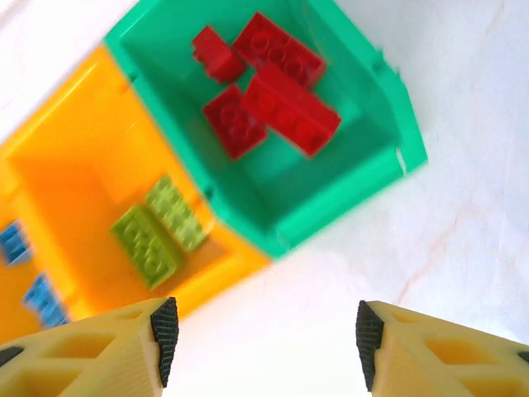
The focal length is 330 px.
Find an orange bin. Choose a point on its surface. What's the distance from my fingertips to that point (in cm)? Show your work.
Where the fingertips would meet: at (267, 314), depth ≈ 9.4 cm
Orange bin: at (87, 159), depth ≈ 28.9 cm
Forward = object depth − fingertip depth = 28.9 − 9.4 = 19.5 cm
Right of the fingertips ≈ -15.9 cm
Down from the fingertips ≈ -6.9 cm
Distance = √(forward² + right² + down²) = √(19.5² + (-15.9)² + (-6.9)²) = 26.1 cm
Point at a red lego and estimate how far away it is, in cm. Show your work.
Pixel: (274, 98)
Opposite edges: (251, 80), (330, 139)
Apparent size = √((330 − 251)² + (139 − 80)²) = 99 px
Real size ≈ 6.4 cm
Distance from the camera = focal length × real size ÷ apparent size = 330 × 6.4 ÷ 99 = 21.3 cm
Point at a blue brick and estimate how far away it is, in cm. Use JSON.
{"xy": [15, 250], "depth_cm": 30.5}
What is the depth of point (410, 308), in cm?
23.4
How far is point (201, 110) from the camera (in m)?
0.258
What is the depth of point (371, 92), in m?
0.183
